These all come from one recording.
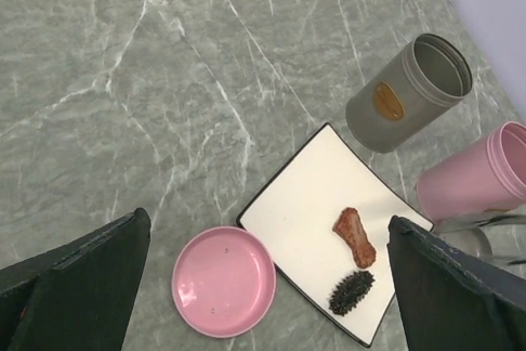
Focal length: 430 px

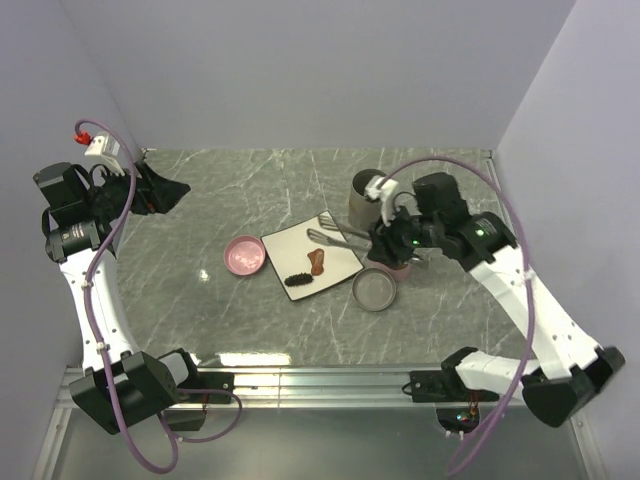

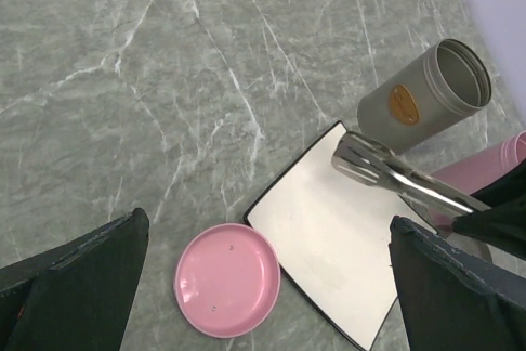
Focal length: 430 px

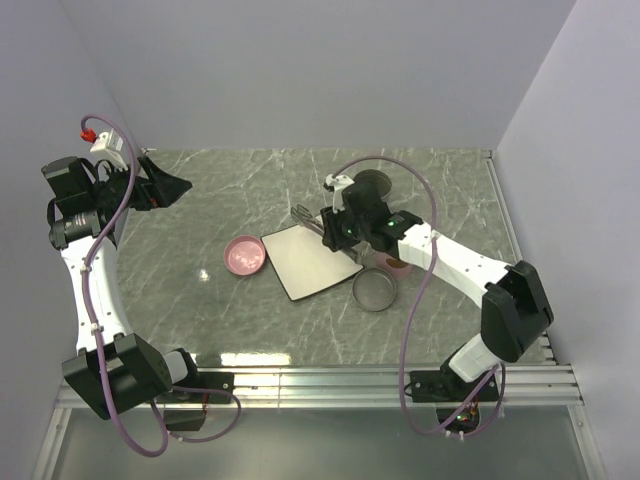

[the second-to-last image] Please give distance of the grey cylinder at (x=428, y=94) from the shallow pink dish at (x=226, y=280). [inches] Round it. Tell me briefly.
About 13 inches.
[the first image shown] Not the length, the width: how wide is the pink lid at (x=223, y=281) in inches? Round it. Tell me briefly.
It measures about 4 inches.
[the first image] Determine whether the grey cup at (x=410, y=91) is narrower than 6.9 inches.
yes
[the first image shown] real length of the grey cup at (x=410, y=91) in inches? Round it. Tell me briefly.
Probably 7 inches.
